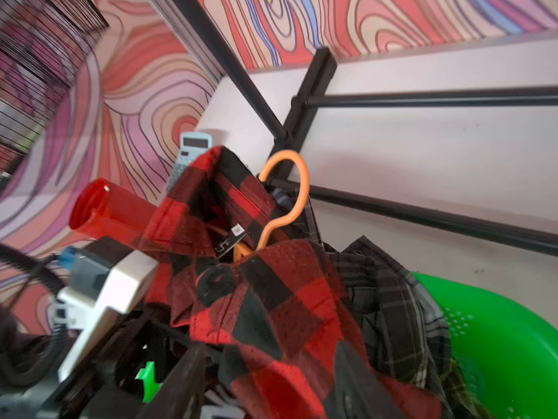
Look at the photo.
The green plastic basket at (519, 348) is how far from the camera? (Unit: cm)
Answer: 18 centimeters
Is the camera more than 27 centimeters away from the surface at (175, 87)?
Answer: Yes
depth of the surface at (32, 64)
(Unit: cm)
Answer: 45 centimeters
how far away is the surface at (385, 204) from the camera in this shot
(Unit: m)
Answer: 0.32 meters
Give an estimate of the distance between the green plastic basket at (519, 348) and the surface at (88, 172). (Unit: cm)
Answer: 73 centimeters
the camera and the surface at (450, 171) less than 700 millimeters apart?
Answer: Yes
